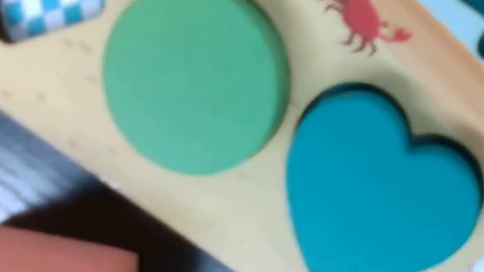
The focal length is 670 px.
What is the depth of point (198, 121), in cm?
9.5
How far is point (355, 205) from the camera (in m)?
0.096
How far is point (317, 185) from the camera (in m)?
0.096
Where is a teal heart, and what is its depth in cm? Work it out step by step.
Position in the image: (371, 189)
Edges: (287, 186), (481, 177)
Size in the image = √((481 − 287)² + (186 − 177)²) = 194 px
Real size ≈ 2.7 cm
Depth = focal length × real size ÷ size in the image = 670 × 2.7 ÷ 194 = 9.3 cm
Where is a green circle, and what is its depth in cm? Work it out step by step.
Position in the image: (193, 78)
Edges: (103, 78), (288, 78)
Size in the image = 288 − 103 = 185 px
Real size ≈ 2.6 cm
Depth = focal length × real size ÷ size in the image = 670 × 2.6 ÷ 185 = 9.4 cm
